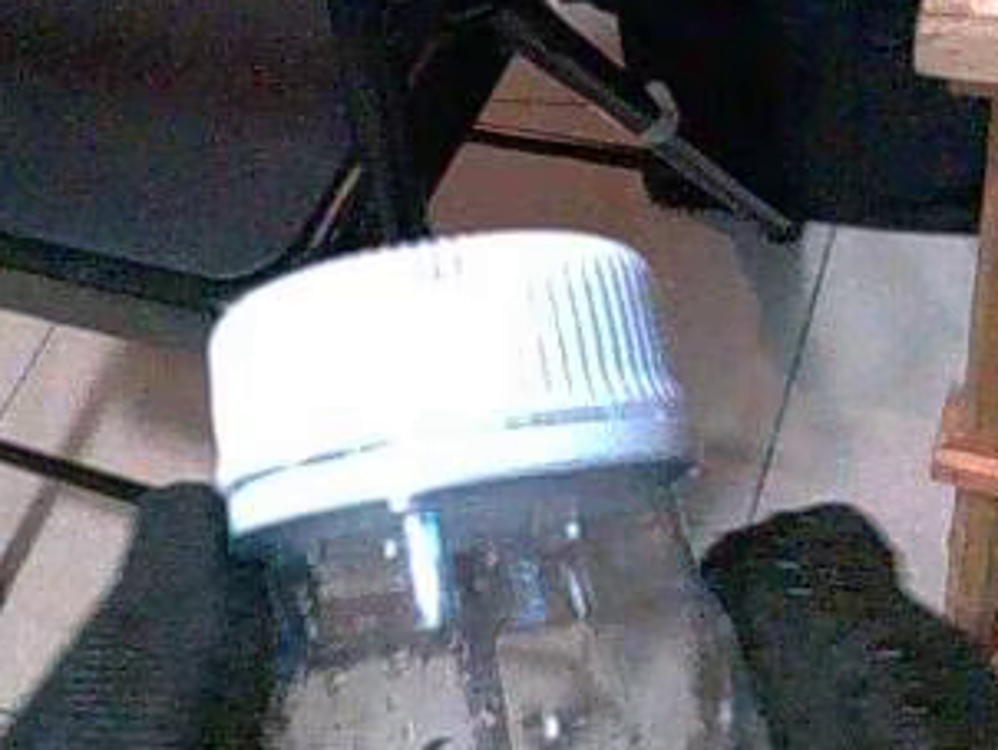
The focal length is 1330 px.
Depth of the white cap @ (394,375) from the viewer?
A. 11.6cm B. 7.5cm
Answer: B
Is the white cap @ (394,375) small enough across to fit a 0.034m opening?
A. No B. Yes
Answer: B
